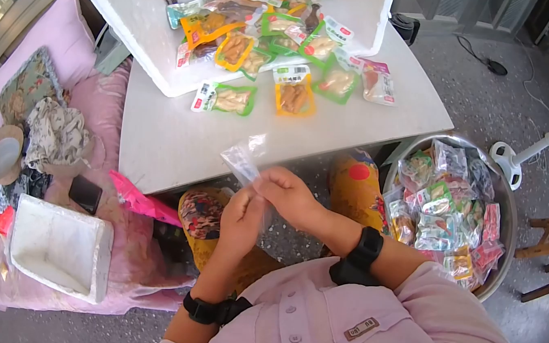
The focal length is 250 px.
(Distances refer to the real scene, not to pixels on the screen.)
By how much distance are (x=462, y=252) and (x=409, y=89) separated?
61.9 cm

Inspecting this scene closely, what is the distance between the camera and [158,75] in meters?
0.46

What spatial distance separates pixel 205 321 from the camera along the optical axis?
0.953 ft

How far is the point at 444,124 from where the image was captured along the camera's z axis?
0.47 m

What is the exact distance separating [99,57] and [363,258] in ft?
3.34

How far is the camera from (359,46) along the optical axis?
51.8 cm

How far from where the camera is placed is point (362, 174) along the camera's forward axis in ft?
1.57

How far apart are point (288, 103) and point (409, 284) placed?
400 mm

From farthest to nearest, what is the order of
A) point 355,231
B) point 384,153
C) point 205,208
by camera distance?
point 384,153, point 205,208, point 355,231

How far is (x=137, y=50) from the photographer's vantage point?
38.5 centimetres

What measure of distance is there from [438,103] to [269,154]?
421mm

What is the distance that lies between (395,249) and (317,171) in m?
0.64

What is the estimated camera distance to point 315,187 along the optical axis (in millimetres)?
934

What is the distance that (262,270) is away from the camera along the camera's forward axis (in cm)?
47.1

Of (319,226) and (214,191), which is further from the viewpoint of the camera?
(214,191)

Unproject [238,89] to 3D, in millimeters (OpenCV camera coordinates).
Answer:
(-79, -184, 531)

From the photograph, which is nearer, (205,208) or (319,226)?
(319,226)

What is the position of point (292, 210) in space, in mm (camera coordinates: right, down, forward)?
(23, 51, 318)

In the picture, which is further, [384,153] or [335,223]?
[384,153]

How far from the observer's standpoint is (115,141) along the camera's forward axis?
2.004 ft

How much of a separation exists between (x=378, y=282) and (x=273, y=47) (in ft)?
1.64

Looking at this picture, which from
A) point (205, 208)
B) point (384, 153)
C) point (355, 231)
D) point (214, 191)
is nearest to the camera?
point (355, 231)

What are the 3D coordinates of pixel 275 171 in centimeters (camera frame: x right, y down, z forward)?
(0.2, 0.0, 33.3)
